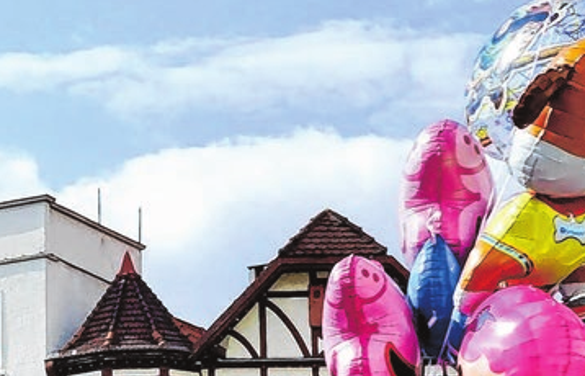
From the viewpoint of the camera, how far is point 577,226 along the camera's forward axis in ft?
50.0

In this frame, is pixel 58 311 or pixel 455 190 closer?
pixel 455 190

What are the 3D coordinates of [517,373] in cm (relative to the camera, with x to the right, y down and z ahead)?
(148, 122, 1441)

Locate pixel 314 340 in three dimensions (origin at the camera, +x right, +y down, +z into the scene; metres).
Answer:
(0.35, 2.39, 34.13)

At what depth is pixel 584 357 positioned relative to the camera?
14.7 m

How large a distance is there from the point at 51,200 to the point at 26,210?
0.44 m

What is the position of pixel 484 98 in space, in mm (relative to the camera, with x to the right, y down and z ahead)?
(1364, -632, 15678)

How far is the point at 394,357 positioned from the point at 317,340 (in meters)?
18.3

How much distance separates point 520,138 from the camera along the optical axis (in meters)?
15.2

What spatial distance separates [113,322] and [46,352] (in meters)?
1.22

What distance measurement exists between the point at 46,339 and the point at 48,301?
60 centimetres

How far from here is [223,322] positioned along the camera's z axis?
33.7m

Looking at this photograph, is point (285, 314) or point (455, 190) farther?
point (285, 314)

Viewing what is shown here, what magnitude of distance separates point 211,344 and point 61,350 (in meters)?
2.36

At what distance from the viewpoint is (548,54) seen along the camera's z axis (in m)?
15.1

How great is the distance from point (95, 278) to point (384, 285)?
2018 centimetres

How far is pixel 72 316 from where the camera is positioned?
3471 cm

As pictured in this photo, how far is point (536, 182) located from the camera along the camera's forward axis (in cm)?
1516

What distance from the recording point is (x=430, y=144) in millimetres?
16059

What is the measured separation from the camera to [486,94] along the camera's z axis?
616 inches
